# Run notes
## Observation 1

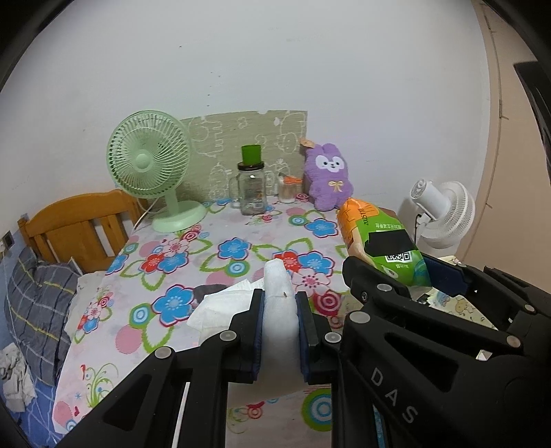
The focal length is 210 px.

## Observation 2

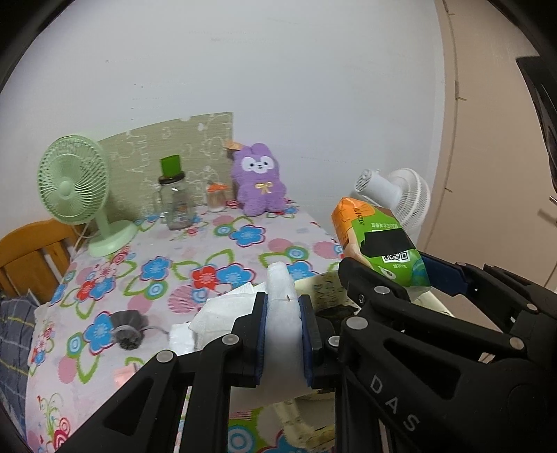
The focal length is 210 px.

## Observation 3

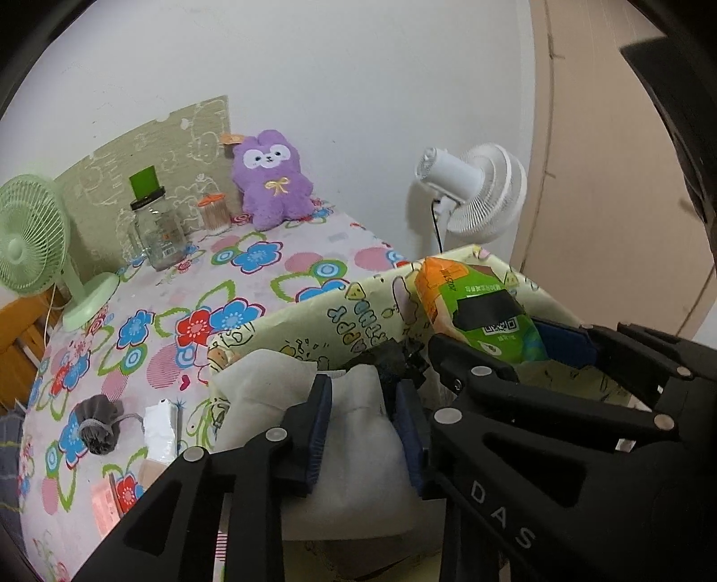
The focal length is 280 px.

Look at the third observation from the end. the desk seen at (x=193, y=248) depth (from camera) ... 18in
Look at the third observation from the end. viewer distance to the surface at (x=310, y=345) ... 3in
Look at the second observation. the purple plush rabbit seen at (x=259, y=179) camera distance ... 22in
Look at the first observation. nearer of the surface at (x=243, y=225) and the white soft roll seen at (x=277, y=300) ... the white soft roll seen at (x=277, y=300)
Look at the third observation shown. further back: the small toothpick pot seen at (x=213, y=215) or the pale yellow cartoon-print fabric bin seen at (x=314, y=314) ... the small toothpick pot
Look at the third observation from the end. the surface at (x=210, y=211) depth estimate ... 24in
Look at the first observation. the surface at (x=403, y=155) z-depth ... 27in
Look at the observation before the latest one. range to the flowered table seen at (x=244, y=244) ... 18in
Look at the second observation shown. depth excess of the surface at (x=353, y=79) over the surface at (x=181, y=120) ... 3in
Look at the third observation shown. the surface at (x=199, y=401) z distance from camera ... 8in
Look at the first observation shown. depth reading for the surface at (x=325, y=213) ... 23in
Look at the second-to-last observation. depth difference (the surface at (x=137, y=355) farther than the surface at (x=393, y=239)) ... 4in
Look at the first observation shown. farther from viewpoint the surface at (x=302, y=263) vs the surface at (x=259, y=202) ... the surface at (x=259, y=202)
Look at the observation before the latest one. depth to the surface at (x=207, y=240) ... 19in
